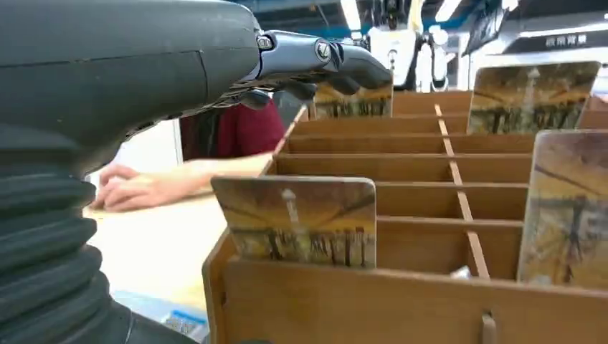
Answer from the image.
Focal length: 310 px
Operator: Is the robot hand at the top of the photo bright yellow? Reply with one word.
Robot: Black
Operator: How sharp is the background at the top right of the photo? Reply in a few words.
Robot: Somewhat blurry
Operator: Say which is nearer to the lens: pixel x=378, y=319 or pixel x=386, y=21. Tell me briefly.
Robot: The nearer to the camera, of pixel x=378, y=319 and pixel x=386, y=21, is pixel x=378, y=319.
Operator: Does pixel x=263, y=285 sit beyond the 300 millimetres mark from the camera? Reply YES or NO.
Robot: NO.
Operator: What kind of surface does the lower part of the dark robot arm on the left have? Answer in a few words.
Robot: Ribbed, with ridges
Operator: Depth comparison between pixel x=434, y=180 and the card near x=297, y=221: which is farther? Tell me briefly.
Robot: As for pixel x=434, y=180 and the card near x=297, y=221, the farther away is pixel x=434, y=180.
